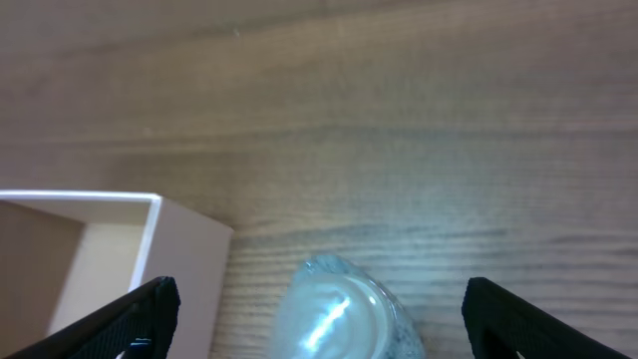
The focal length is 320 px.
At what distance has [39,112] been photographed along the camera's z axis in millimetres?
465

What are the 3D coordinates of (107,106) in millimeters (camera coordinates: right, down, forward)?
(-281, -97, 431)

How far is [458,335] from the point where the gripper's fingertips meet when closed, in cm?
19.1

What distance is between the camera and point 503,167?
270 mm

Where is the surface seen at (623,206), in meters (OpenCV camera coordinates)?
(0.228, 0.021, 0.237)

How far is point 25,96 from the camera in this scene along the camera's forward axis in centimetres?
48.9

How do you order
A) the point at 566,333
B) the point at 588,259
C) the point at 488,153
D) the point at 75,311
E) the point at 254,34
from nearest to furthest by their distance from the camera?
the point at 566,333 → the point at 588,259 → the point at 488,153 → the point at 75,311 → the point at 254,34

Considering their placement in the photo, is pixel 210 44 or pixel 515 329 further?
pixel 210 44

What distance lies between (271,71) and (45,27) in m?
0.46

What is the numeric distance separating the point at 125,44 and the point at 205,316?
1.372ft

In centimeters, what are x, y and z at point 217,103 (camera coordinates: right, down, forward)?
(-11.6, -8.8, 38.1)

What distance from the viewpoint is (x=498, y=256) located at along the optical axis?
24.6cm

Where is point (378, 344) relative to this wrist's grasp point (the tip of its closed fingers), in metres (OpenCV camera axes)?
(0.029, 0.041, 0.052)

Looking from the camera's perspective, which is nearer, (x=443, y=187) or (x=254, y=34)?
(x=443, y=187)

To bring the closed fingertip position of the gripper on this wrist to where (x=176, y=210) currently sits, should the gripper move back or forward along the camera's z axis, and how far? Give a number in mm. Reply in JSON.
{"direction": "forward", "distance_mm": 139}

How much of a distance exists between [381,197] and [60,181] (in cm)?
39.4

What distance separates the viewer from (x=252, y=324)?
274 mm

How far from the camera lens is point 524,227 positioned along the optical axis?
0.817 ft

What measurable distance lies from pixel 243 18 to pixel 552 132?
0.37 meters

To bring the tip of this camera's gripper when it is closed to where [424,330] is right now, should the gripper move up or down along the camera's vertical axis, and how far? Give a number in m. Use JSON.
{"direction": "down", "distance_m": 0.079}

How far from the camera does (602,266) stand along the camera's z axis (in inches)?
8.94

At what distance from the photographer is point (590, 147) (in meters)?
0.26

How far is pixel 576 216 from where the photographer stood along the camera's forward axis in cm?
24.3

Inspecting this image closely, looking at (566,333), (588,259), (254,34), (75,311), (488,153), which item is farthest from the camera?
(254,34)

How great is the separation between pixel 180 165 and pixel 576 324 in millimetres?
376

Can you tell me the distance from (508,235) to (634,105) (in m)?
0.15

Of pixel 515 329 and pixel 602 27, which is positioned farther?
pixel 602 27
